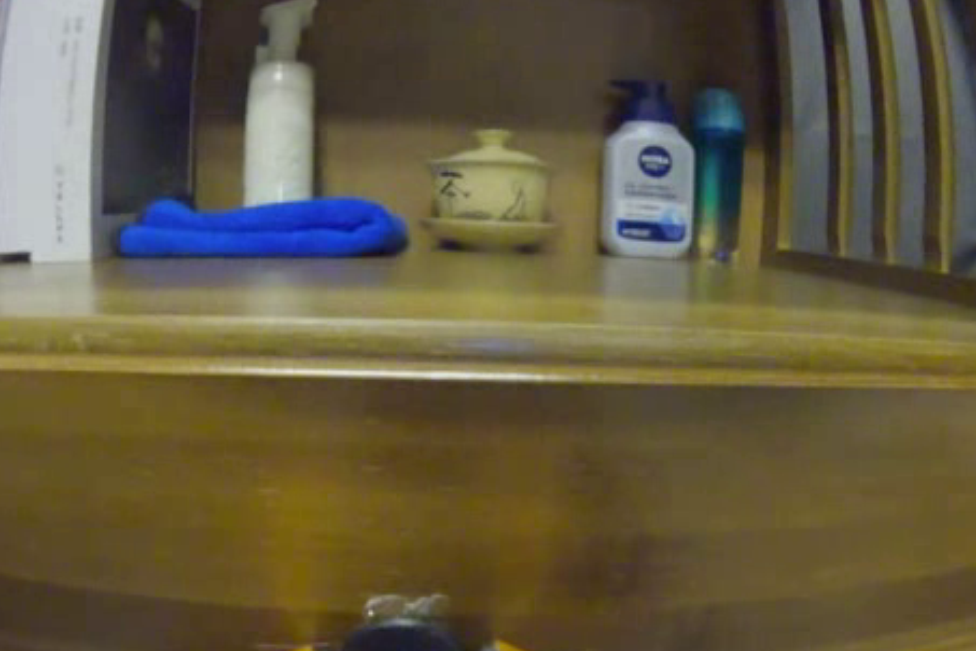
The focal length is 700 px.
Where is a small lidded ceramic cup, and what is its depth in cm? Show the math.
Location: (490, 184)
Edges: (431, 189), (548, 189)
Size in the image = 548 - 431 = 117 px
True size ≈ 6.9 cm
Depth = focal length * true size / size in the image = 700 * 6.9 / 117 = 41.3 cm
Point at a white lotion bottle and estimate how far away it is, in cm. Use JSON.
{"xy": [649, 175], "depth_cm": 42.2}
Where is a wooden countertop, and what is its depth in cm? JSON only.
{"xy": [419, 320], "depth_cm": 14.3}
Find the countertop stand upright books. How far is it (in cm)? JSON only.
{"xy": [74, 61], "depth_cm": 28.5}
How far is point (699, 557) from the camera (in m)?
0.140
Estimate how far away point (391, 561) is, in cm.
14.0
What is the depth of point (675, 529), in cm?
13.9
